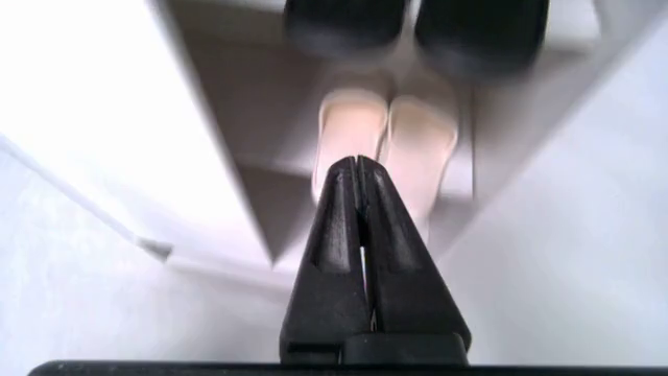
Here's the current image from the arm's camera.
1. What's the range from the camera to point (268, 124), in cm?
approximately 48 cm
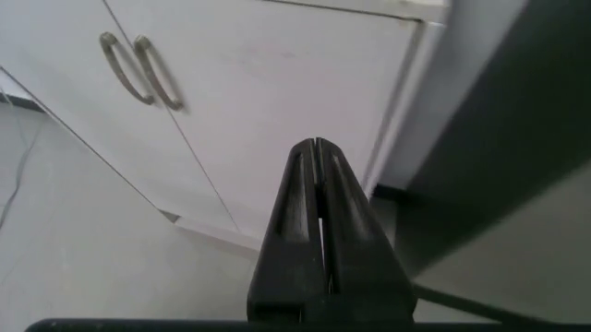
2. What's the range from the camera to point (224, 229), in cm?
approximately 96 cm
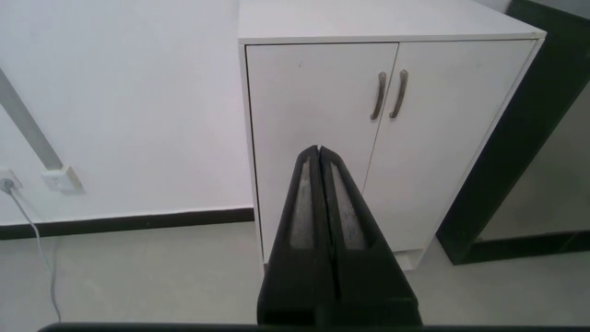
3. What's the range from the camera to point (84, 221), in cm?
approximately 105 cm
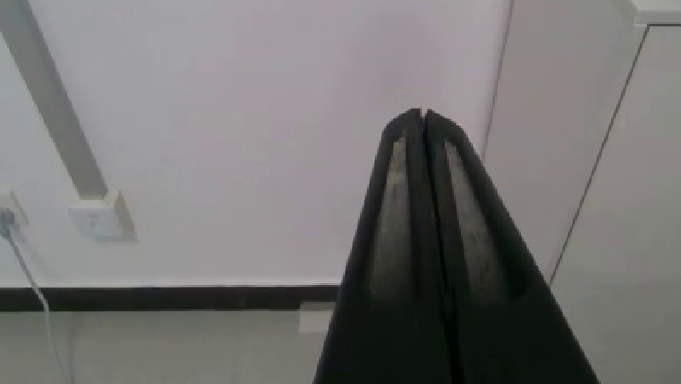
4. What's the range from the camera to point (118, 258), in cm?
approximately 99 cm
